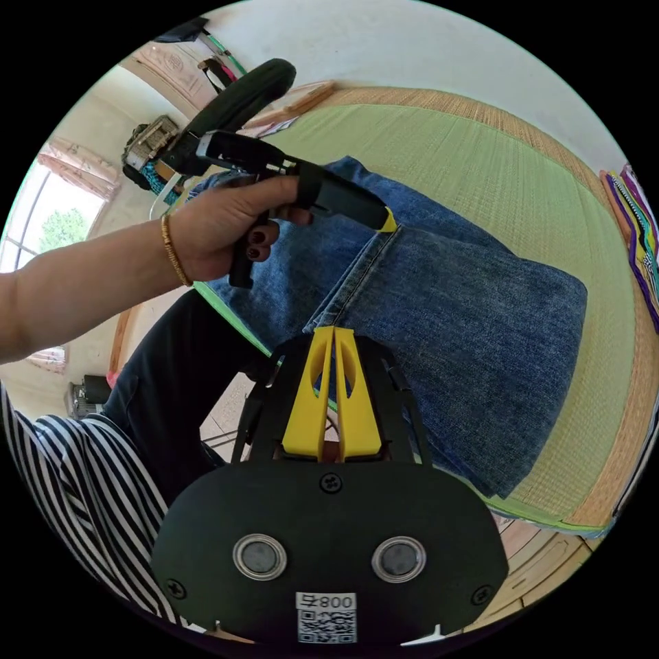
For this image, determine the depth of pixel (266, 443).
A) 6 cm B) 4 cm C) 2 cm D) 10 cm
A
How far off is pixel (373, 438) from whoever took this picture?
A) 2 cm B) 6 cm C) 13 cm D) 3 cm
B
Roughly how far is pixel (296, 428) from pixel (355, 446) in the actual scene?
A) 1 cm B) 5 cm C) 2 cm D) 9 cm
C
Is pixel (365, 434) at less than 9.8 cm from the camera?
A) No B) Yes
B
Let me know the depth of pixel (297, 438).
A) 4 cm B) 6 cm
B
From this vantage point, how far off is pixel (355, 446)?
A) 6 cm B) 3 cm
A
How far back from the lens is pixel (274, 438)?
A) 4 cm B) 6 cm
B
